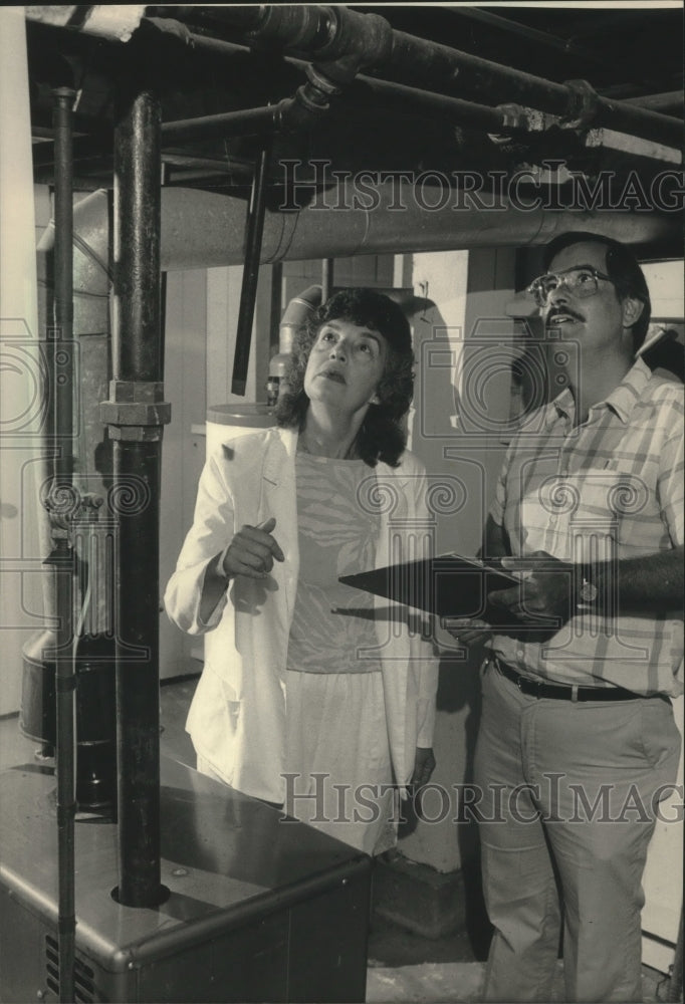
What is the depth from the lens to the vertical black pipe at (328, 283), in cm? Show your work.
Edges: (325, 258), (324, 303)
Physical span across the line of sight ≈ 10.6 cm
Span in pixels = √((325 - 324)² + (303 - 258)²) = 45 px
Focal length ≈ 950 px
Depth = focal length · physical span / span in pixels = 950 · 10.6 / 45 = 223.8 cm
